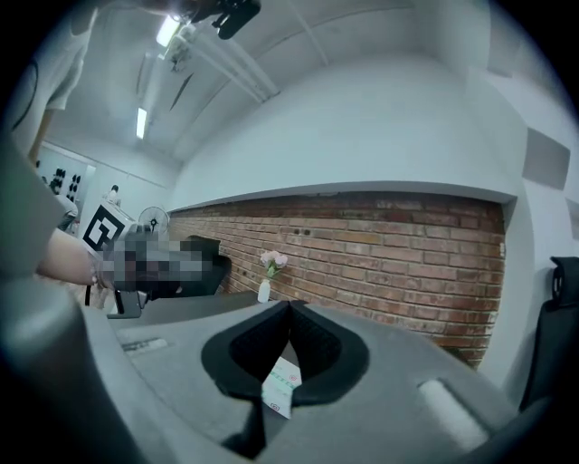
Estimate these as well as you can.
how far past the spot at <369, 140> is the spot at <231, 190>, depth-wise
Use mm.
about 574 mm
What's the z-distance of the spot at <185, 159> from the camera in mm?
about 3326 mm
Any idea how far the spot at <331, 234> is from the spot at <369, 140> in mm?
about 527 mm
Calculate the distance from the spot at <387, 143> to the spot at <231, 190>. Use mm.
about 1172 mm
How far is the spot at <357, 259> from me, looking through this camera in mm?
about 609 mm
Work out whether the spot at <387, 143> or the spot at <232, 240> is the more distant one.
the spot at <232, 240>
